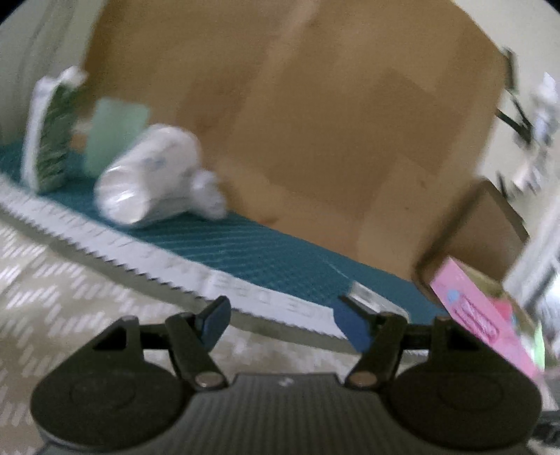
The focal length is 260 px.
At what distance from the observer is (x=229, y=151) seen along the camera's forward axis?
369mm

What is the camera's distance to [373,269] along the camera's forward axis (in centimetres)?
41.7

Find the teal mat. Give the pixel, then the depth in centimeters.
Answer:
(244,241), 29.4 centimeters

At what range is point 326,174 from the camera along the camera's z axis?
0.395 metres

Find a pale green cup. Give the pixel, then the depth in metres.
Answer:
(112, 133), 0.244 metres

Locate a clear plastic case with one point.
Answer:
(374,300)

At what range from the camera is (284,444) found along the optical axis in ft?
0.120

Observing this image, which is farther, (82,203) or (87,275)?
(82,203)

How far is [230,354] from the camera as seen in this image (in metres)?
0.153

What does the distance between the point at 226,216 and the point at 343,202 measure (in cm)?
19.4

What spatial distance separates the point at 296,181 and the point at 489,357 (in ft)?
1.207

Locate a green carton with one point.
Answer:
[48,133]

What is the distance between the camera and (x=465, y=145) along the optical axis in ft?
1.227

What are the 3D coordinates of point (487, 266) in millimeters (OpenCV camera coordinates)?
(487, 64, 490)

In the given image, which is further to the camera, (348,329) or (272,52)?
(272,52)

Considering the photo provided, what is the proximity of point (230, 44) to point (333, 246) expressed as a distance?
371 mm

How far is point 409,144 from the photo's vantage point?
0.374 meters

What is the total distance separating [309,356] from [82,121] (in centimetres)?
46.7

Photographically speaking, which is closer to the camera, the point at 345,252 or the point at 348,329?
the point at 348,329

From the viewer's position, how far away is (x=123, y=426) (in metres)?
0.036

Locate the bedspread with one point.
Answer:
(52,280)

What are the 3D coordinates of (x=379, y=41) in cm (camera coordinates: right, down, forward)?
(14.2, -30.2, 29.0)
